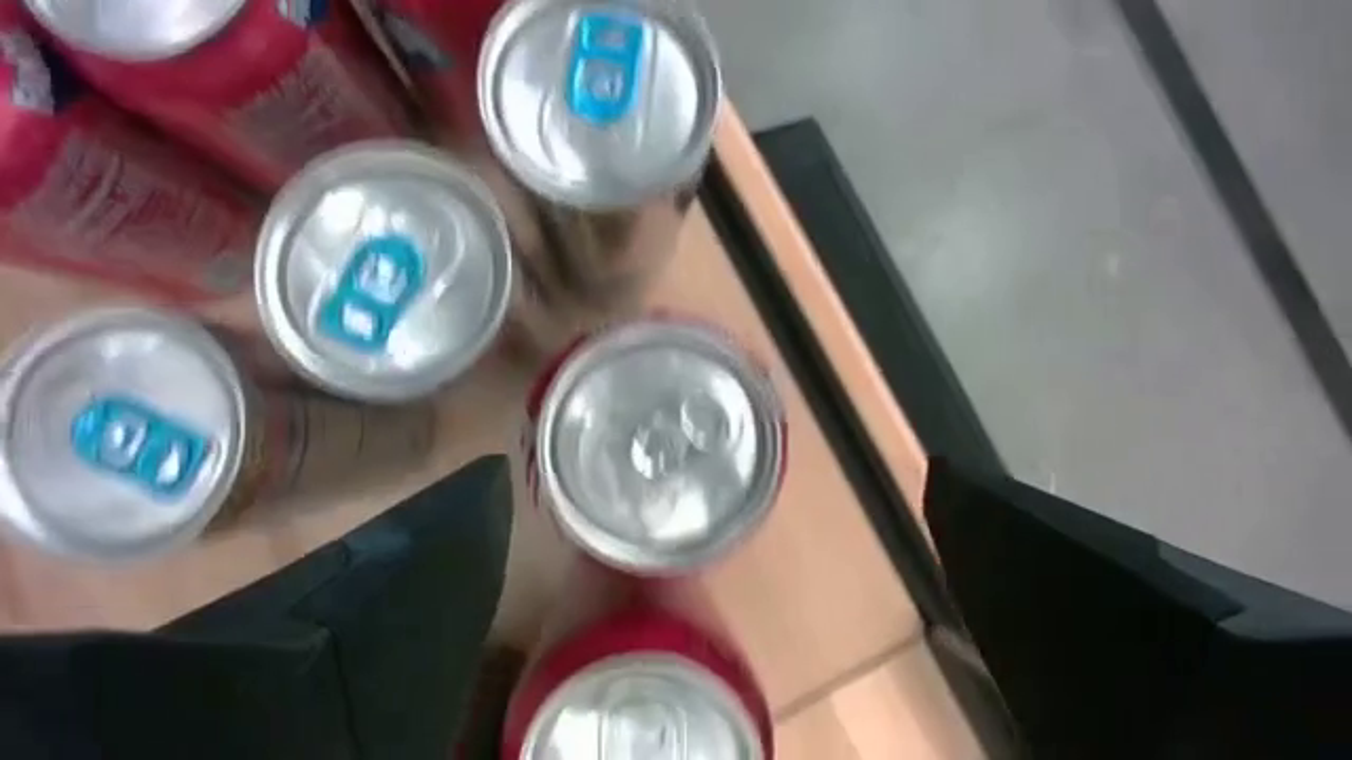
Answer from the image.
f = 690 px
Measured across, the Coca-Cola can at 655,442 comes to 5.8 cm.
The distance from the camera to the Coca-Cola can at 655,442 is 15.4 cm.
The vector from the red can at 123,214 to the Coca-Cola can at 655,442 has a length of 16.6 cm.
